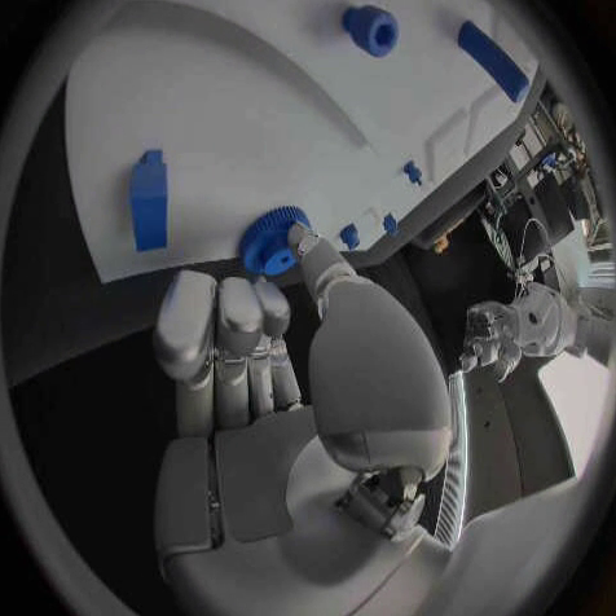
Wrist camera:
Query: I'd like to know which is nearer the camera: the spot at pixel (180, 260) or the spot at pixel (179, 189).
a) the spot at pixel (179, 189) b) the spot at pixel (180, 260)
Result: a
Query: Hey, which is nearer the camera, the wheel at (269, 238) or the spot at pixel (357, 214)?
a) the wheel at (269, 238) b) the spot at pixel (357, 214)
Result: a
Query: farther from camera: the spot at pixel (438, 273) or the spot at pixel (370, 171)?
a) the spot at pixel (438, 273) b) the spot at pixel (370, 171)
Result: a
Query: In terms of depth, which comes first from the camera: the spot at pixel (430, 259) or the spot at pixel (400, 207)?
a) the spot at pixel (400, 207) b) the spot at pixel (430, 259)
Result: a
